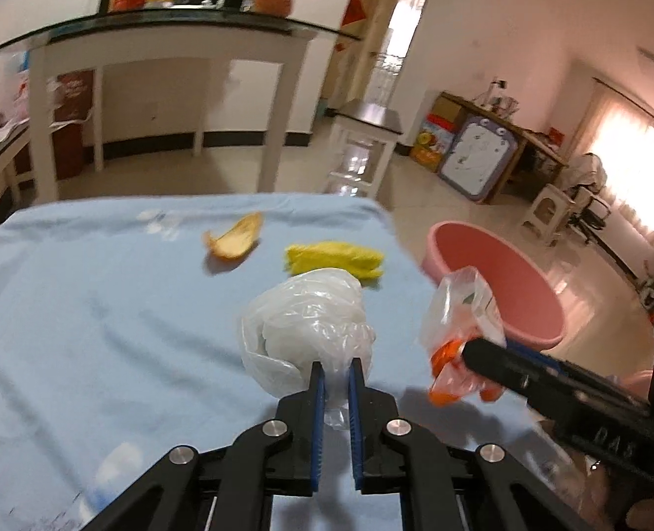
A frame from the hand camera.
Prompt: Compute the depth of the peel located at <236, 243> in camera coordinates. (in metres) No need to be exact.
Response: 0.30 metres

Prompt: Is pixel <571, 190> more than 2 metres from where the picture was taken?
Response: yep

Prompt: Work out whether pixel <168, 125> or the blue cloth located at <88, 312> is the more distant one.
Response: pixel <168, 125>

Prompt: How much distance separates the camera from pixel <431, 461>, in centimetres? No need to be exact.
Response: 6 centimetres

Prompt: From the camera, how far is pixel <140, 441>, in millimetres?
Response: 136 millimetres

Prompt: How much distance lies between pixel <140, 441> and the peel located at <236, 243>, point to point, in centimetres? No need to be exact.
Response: 21 centimetres

